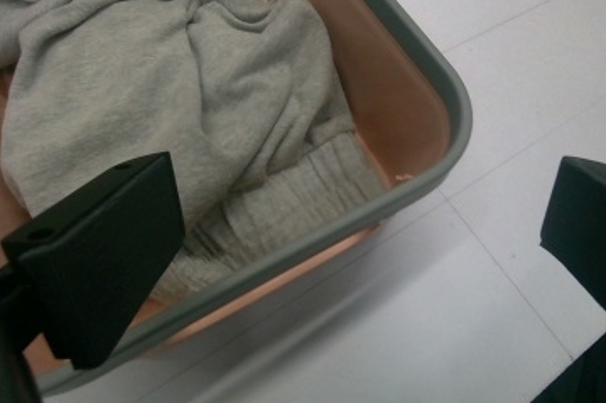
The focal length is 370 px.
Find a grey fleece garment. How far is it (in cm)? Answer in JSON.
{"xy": [196, 78], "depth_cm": 16.8}
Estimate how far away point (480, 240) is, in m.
0.213
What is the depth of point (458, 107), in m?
0.139
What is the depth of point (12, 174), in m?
0.150
